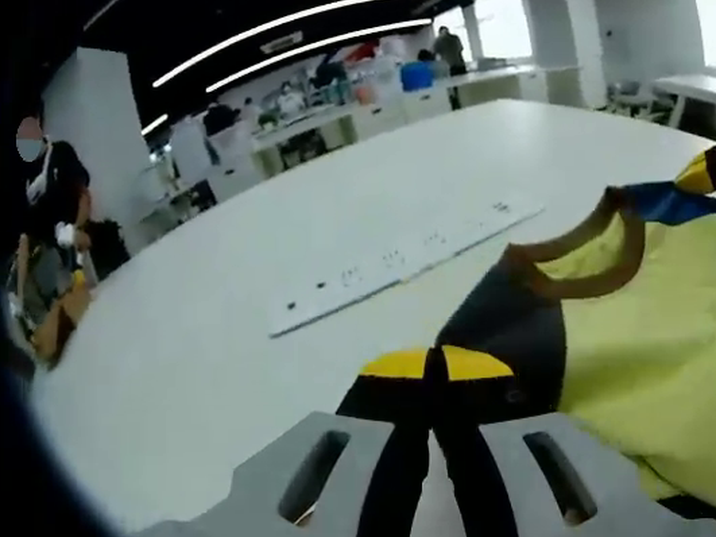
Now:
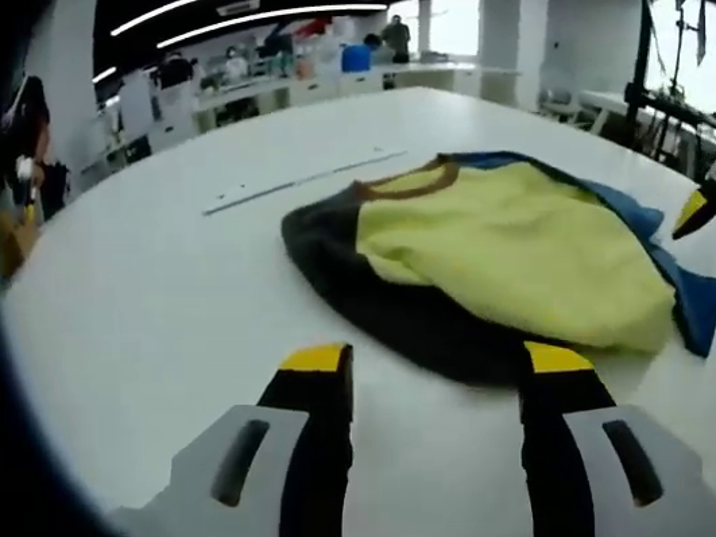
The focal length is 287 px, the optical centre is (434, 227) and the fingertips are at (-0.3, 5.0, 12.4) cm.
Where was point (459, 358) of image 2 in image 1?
out of view
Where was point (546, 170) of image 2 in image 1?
out of view
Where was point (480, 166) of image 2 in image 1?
[661, 220]
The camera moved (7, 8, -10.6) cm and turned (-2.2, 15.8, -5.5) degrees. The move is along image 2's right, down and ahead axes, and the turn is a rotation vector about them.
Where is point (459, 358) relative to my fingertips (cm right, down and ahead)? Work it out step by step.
Same point in image 1: out of view, so can't triangulate
Depth by eye ≈ 14.3 cm
Right of the camera ≈ 1.3 cm
Down from the camera ≈ 7.0 cm
Offset = (right, down, depth) − fingertips = (1.3, 7.0, 14.3) − (-0.3, 5.0, 12.4) = (1.6, 2.0, 1.9) cm
Between the fingers? no
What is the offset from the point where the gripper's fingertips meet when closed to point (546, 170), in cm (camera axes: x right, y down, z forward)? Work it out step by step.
Same point in image 1: out of view, so can't triangulate
Depth by eye ≈ 28.3 cm
Right of the camera ≈ 11.9 cm
Down from the camera ≈ -6.0 cm
Offset = (right, down, depth) − fingertips = (11.9, -6.0, 28.3) − (-0.3, 5.0, 12.4) = (12.2, -11.0, 15.9) cm
Between the fingers? no
